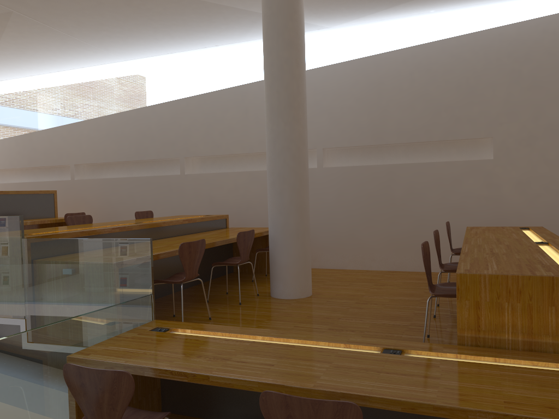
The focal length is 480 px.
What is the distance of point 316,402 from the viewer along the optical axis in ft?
5.59

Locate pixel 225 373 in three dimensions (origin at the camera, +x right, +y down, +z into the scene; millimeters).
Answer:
(-249, 754, 2217)

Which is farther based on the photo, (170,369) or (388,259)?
(388,259)

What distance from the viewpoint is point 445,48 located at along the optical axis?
5919 mm

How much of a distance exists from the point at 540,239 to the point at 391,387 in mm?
2796

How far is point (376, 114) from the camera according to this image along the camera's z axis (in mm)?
6270

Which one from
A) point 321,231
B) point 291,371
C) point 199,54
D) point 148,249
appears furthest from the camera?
point 199,54

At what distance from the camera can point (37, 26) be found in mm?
6386

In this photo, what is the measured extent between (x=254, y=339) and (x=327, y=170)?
4036 mm

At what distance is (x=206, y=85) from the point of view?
7.33 metres

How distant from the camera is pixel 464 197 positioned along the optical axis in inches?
233

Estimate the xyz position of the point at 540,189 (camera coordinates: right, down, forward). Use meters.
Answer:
(3.02, -0.24, 5.60)

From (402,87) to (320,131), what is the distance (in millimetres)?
1191

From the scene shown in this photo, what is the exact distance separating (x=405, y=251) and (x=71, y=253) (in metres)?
4.16

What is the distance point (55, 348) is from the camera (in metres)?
2.56

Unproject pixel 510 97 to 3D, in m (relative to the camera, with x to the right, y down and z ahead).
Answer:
(2.71, -1.32, 5.68)

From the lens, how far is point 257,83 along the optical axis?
6881 mm

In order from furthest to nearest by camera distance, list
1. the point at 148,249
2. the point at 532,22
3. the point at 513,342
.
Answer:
the point at 532,22 > the point at 148,249 > the point at 513,342

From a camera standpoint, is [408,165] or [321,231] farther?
[321,231]

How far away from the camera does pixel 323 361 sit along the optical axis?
234 centimetres

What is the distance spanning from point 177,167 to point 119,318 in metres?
4.96

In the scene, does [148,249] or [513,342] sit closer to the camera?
[513,342]

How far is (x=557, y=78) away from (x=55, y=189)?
25.2ft
